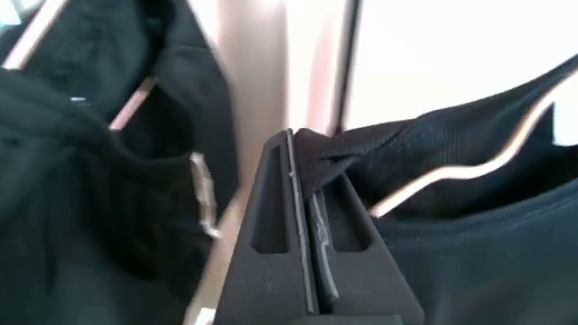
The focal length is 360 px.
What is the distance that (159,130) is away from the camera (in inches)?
15.58

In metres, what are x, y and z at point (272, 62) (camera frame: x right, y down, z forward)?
(-0.032, -0.187, 0.674)

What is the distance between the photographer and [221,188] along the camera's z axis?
0.54 m

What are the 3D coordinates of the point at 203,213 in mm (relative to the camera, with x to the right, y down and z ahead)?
(-105, 62, 439)

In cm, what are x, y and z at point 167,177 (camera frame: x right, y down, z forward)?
(-10.7, 1.3, 30.9)

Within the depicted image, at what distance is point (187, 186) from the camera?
39.8 cm

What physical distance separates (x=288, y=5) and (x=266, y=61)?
10.7 centimetres

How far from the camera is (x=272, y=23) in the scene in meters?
0.62

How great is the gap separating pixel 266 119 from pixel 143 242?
0.45 meters

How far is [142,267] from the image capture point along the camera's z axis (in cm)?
36.5

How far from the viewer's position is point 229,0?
55.1 cm

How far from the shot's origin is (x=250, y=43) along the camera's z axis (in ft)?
2.05

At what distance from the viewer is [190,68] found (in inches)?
16.49

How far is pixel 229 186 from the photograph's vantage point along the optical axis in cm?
57.0
